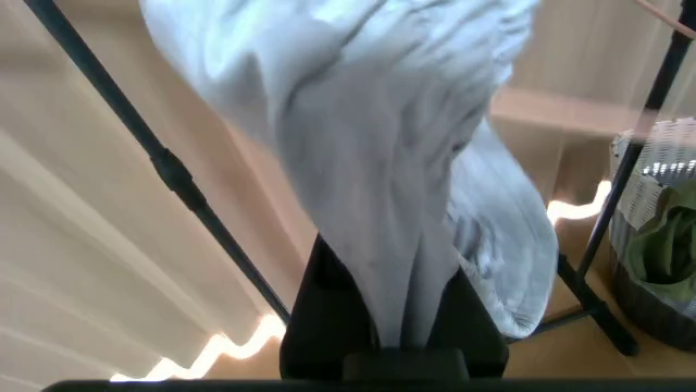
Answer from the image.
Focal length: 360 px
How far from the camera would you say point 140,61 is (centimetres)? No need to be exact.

50cm.

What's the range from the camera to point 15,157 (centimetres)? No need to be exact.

53cm.

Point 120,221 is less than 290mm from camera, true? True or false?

False.

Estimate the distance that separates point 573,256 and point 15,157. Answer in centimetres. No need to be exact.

135cm.

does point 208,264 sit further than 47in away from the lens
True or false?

False.

